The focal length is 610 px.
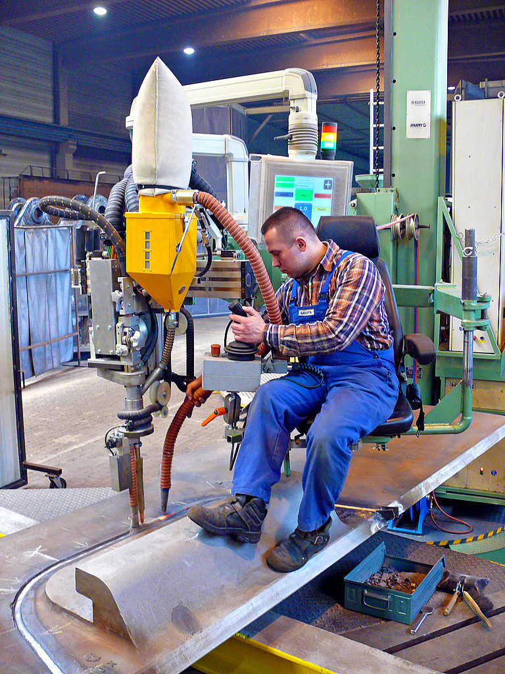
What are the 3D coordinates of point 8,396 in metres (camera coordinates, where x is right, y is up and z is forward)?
(-1.65, -0.40, 4.13)

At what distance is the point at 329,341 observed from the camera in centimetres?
232

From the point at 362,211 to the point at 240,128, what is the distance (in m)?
10.2

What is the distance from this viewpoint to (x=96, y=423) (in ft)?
18.4

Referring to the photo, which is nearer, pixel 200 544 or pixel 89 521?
pixel 200 544

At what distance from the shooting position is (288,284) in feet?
8.90

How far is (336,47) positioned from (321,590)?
10491 millimetres

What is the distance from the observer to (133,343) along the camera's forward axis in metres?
2.10

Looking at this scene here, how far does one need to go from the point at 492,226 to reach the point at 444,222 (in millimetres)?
338

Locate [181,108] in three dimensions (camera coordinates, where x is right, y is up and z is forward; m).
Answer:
(-0.24, 0.77, 2.05)

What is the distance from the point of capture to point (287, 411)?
91.0 inches

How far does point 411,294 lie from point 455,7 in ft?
23.3

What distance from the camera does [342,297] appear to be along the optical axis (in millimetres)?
2383

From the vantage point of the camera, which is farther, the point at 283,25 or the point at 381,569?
the point at 283,25

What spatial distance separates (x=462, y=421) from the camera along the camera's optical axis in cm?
287

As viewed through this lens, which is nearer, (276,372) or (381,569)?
(381,569)

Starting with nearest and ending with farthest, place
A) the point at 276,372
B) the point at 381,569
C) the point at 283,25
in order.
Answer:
the point at 381,569 → the point at 276,372 → the point at 283,25

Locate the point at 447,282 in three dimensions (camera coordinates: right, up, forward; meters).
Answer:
(1.25, 0.35, 3.92)

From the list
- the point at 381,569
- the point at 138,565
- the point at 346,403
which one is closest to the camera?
the point at 138,565

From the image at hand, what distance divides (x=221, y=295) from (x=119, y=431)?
2.08ft

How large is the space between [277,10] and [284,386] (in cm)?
875

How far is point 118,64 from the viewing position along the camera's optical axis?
13.8 m

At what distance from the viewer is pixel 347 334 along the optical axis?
2.34 metres
